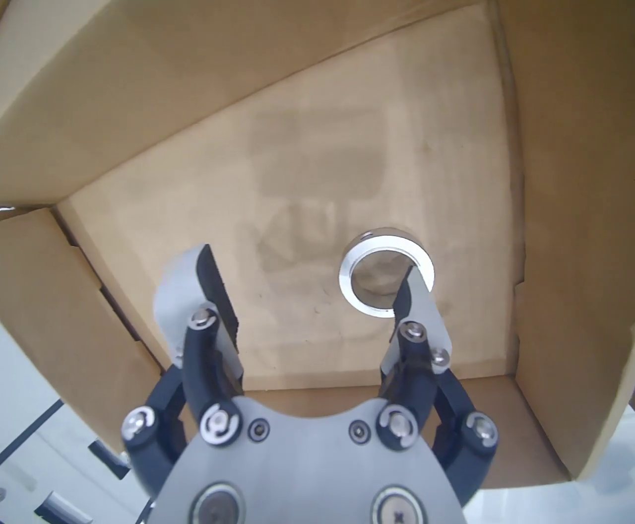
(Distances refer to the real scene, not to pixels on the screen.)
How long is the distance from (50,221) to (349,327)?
235 millimetres

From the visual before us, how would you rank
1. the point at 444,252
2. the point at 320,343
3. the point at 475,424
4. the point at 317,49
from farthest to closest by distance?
the point at 320,343, the point at 444,252, the point at 317,49, the point at 475,424

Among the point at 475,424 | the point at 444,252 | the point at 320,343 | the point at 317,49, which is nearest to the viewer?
the point at 475,424

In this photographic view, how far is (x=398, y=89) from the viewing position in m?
0.100

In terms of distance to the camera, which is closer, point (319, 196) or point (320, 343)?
point (319, 196)

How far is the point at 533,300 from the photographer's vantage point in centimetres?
11.2

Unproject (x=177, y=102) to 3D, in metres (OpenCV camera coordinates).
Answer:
(-0.063, -0.077, 0.108)

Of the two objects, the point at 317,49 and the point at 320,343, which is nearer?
the point at 317,49

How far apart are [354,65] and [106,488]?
78.9cm

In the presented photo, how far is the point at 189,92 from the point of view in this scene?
0.338ft

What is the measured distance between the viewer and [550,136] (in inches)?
3.03

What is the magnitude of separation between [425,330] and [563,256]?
63 mm

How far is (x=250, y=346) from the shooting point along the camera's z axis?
18.6cm

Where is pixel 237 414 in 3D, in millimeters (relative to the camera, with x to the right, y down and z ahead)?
(-18, 38, 59)

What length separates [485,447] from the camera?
62 mm

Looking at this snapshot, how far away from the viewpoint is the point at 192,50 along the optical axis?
0.082m

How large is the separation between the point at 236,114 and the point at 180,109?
2.7 centimetres

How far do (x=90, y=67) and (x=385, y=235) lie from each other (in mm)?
135

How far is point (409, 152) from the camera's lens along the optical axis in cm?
10.9

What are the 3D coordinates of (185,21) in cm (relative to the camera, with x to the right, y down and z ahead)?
(-4.0, -7.9, 7.0)

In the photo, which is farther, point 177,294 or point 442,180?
point 442,180

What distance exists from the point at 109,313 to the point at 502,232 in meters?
0.282

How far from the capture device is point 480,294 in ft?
0.424
